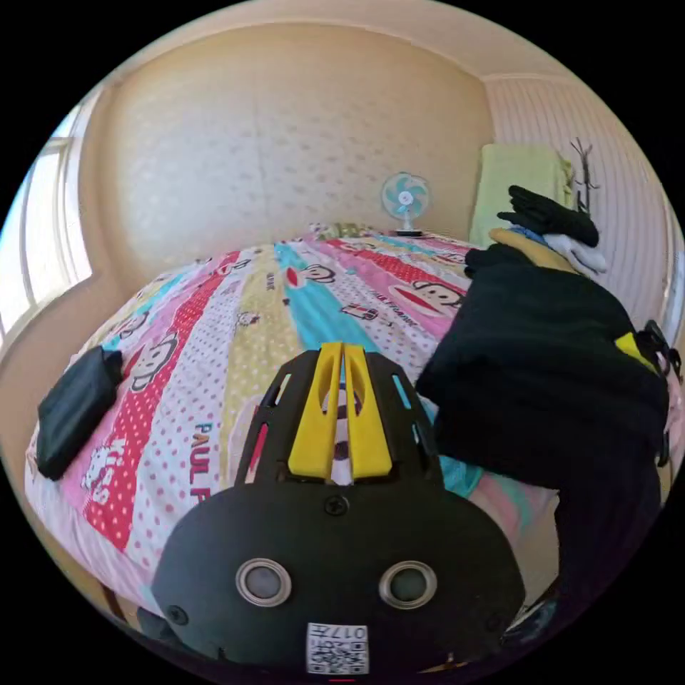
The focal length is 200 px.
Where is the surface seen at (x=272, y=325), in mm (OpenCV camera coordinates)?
(-133, -45, 346)

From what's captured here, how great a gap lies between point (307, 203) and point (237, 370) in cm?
134.2

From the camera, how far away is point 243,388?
0.231 m

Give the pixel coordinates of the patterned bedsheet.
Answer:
[214, 371]

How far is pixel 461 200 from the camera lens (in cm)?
130.0

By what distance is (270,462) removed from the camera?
6.2 centimetres

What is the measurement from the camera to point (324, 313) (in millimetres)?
375

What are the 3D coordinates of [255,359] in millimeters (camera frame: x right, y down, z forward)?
(-130, 13, 273)

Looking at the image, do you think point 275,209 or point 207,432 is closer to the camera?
point 207,432

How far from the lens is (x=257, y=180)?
3.075 ft

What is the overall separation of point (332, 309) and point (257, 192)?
123.8 centimetres

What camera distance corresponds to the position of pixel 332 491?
1.95 inches

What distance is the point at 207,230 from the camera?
3.292 feet

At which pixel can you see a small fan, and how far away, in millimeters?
[405,200], 1069 millimeters

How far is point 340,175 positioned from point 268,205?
20.84 inches

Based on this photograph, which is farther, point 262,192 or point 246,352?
point 262,192

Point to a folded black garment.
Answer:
(75, 410)

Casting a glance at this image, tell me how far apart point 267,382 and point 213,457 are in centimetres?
11.0

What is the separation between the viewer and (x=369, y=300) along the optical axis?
0.426 meters

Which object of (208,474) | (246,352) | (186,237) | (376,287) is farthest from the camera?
(186,237)
